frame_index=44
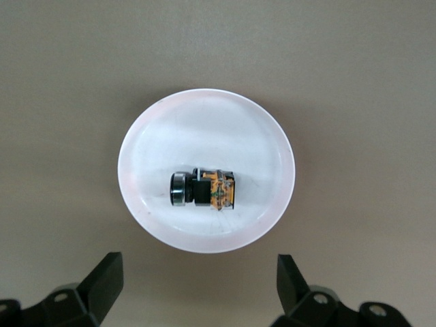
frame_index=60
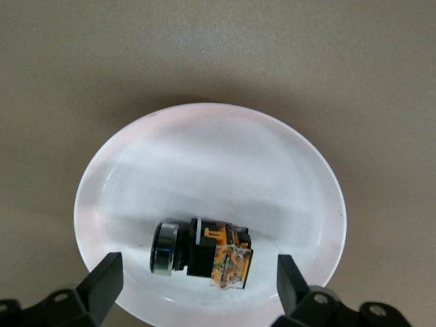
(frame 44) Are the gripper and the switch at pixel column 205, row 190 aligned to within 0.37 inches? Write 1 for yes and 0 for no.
0
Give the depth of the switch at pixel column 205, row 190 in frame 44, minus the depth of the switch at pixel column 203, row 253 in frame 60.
3.8 inches
